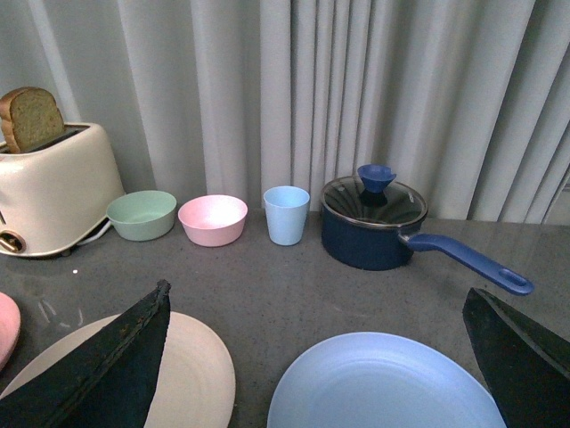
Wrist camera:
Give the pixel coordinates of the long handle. (472, 264)
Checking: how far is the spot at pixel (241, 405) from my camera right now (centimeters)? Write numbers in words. thirty-six centimetres
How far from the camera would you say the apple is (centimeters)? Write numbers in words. not in the image
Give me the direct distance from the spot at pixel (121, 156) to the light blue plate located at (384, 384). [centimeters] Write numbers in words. sixty-two centimetres
